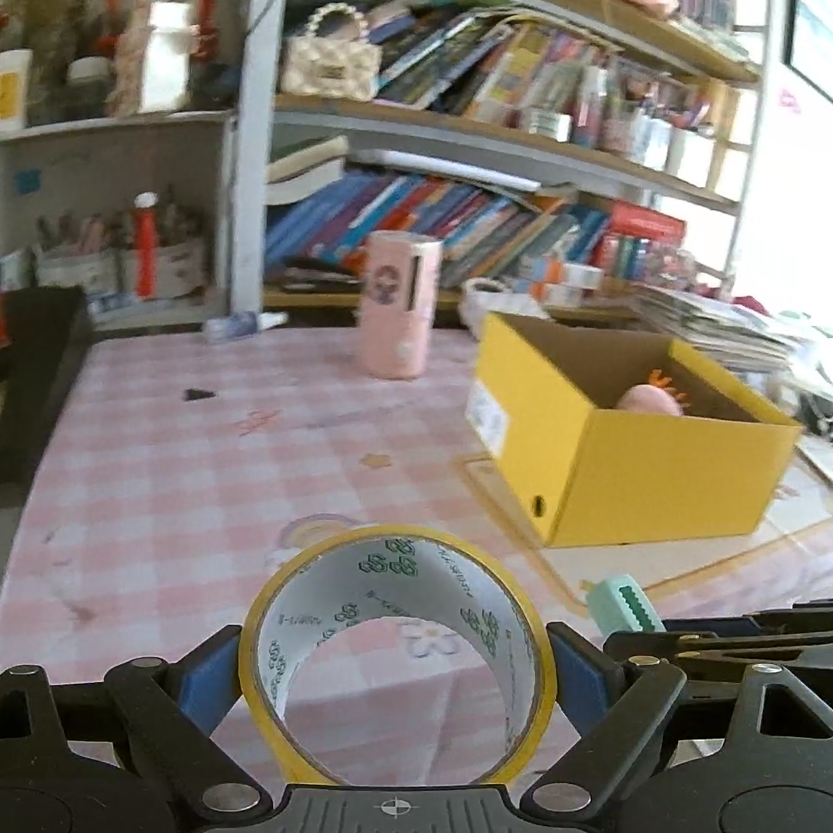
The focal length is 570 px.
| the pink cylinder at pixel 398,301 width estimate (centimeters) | 8 |
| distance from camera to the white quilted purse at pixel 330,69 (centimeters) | 57 |
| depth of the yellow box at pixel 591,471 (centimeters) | 38 |
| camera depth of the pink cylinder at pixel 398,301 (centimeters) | 59 |
